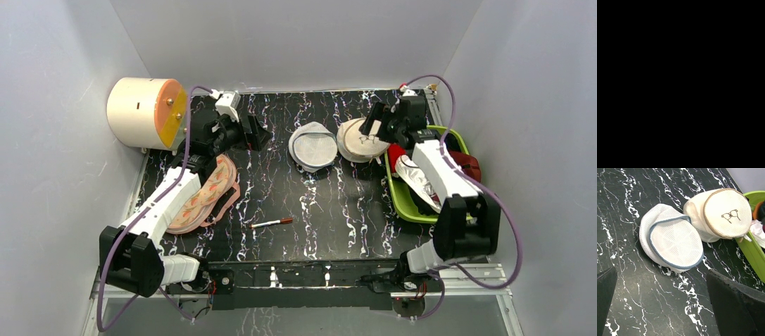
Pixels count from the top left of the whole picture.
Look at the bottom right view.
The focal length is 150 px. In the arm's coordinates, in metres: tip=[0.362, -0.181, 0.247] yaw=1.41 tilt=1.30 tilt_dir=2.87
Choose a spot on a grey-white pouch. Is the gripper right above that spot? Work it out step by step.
Grey-white pouch: pixel (674, 239)
Spot straight below the gripper: (624, 298)
Gap right in the image ≈ 0.117 m
Gap up in the image ≈ 0.161 m
Image right, in the arm's axes = (cos(yaw), sin(yaw)) = (cos(1.41), sin(1.41)) = (0.160, 0.987)
Image up, in the arm's axes = (-sin(yaw), cos(yaw)) = (-0.987, 0.160)
Move = gap right × image right + gap up × image up = 0.117 × (0.160, 0.987) + 0.161 × (-0.987, 0.160) = (-0.140, 0.141) m
Goal = tip + move = (0.362, -0.181) + (-0.140, 0.141) = (0.222, -0.040) m
Length of the move = √((-0.140)² + 0.141²) = 0.199 m
Lined up (within 0.02 m)? 0.199 ≥ 0.02, so no
